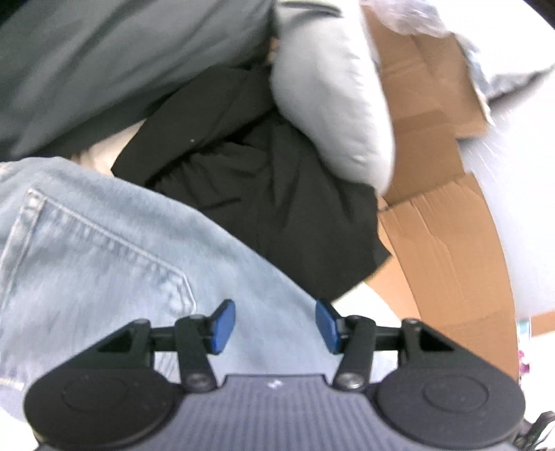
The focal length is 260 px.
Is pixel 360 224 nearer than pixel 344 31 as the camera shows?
No

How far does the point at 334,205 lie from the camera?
0.219 meters

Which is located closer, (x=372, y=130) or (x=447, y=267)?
(x=372, y=130)

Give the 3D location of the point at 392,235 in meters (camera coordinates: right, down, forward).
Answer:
(0.235, -0.013, 0.485)

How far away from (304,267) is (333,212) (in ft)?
0.177

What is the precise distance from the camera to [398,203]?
0.453 m

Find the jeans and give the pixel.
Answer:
(103,250)

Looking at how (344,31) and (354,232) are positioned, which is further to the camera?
(354,232)

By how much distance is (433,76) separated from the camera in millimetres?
277

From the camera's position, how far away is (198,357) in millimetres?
71

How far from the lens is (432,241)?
1.398 feet

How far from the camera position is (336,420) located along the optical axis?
1.80 inches

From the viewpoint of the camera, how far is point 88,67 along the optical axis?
0.445 ft

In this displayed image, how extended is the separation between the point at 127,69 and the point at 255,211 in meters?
0.178

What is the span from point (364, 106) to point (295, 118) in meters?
0.066

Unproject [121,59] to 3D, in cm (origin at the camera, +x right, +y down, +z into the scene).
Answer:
(-13.2, -15.6, 15.1)

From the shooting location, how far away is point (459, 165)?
1.076 feet

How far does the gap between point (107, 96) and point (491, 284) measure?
0.625m
